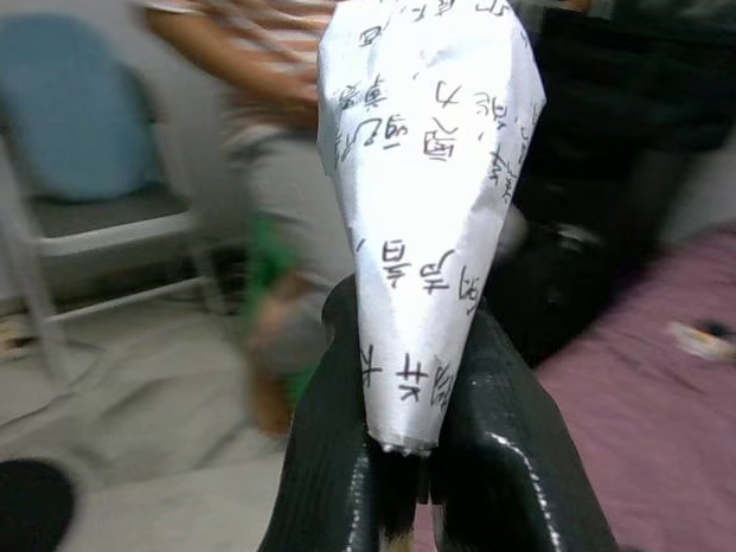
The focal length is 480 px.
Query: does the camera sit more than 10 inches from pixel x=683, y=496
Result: Yes.
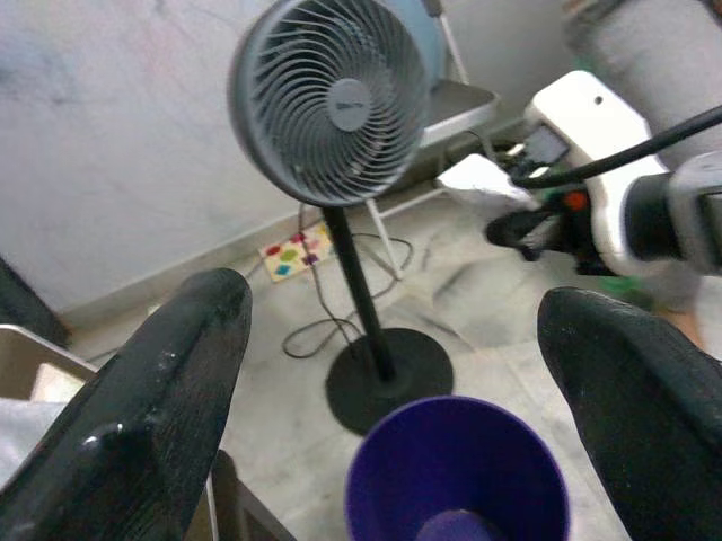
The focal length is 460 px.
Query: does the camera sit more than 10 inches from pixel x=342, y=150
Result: Yes.
